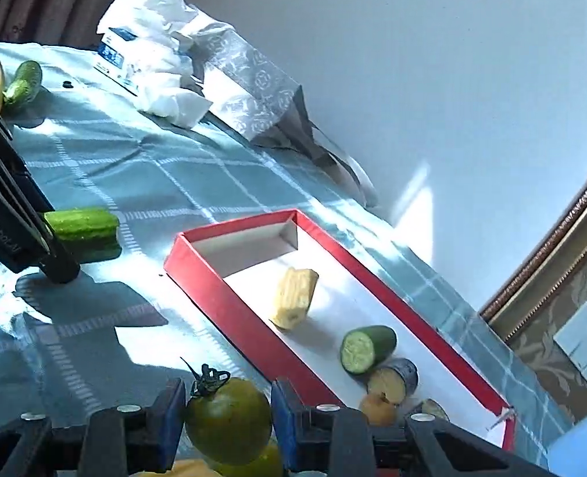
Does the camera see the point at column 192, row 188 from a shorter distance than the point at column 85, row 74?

Yes

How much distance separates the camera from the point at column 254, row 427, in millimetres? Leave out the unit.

129

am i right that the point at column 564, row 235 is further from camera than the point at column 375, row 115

No

